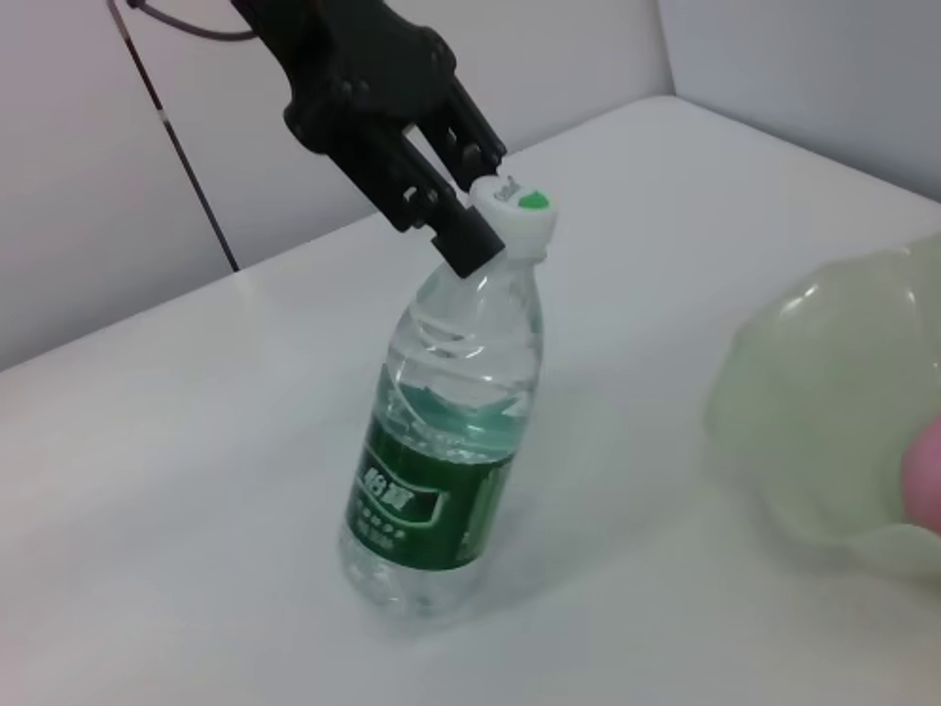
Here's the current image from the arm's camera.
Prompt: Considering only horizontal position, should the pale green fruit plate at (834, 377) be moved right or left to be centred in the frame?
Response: left

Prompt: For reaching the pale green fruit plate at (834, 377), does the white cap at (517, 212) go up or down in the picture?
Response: down

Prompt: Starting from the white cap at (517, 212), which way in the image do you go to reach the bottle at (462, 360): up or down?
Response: down

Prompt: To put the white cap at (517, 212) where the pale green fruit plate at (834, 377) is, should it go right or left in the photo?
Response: right

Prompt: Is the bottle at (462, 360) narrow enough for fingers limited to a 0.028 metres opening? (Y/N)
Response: N

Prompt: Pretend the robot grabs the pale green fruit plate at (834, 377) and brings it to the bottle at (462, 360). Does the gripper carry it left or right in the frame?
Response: left

